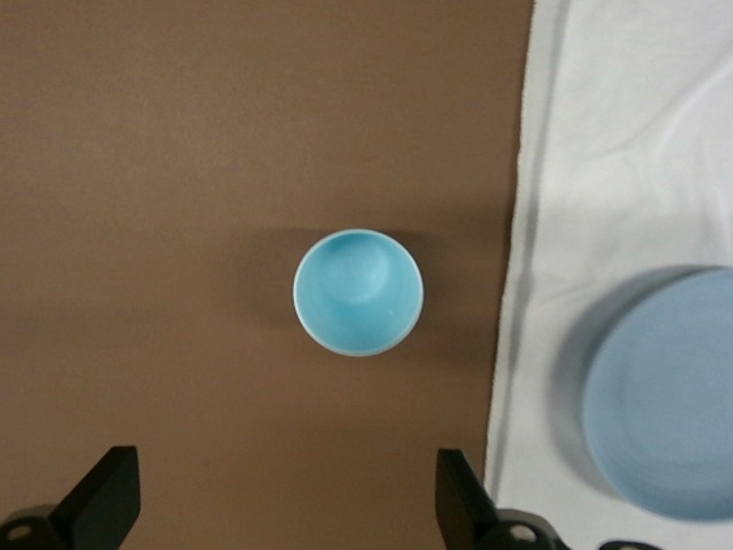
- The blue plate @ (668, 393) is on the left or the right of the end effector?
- right
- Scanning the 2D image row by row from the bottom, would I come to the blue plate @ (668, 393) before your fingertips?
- no
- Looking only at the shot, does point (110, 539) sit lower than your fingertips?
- yes
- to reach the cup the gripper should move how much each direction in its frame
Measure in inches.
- right by 2 inches, up by 1 inch, forward by 8 inches
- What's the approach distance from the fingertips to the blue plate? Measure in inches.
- 8 inches
